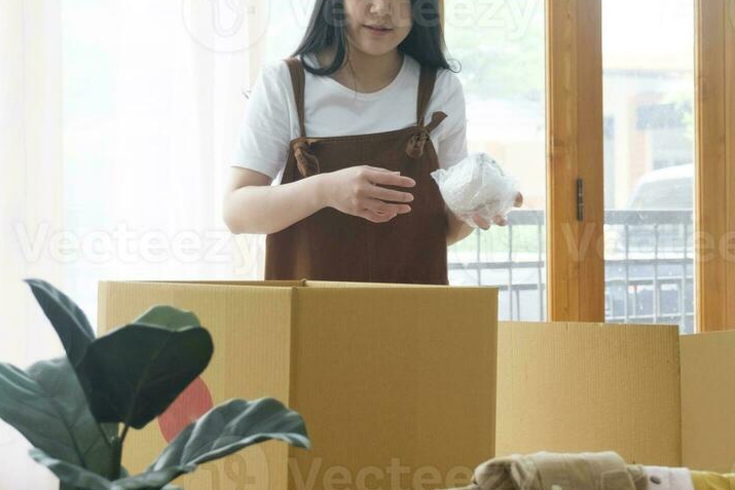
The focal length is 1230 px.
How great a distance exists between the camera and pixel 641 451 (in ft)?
4.76

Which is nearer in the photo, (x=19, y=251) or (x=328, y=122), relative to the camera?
(x=328, y=122)

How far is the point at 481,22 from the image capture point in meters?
3.55

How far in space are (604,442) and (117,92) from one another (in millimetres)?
1796

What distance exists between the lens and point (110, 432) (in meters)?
0.99

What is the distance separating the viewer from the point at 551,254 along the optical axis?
3.66m

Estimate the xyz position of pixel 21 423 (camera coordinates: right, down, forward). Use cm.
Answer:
(-27, 14, 96)

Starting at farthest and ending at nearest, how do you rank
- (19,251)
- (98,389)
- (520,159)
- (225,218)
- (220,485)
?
(520,159), (19,251), (225,218), (220,485), (98,389)

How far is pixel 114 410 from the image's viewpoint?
3.10 ft

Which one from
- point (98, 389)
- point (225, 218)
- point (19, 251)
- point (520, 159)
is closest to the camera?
point (98, 389)

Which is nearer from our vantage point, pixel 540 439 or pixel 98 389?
pixel 98 389

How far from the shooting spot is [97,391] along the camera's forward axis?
0.93 metres

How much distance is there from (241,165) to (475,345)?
772 millimetres

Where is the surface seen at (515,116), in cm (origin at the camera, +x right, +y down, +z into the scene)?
(43, -37, 362)

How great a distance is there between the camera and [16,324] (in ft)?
9.05

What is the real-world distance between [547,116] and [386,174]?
197 centimetres

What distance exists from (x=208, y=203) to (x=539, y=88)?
1173 millimetres

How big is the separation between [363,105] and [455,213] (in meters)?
0.31

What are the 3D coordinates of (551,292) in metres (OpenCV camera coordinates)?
(0.54, 0.14, 3.65)

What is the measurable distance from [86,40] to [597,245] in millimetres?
1672

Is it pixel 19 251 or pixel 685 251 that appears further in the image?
pixel 685 251

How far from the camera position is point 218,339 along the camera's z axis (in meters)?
1.30

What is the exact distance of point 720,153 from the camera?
401cm
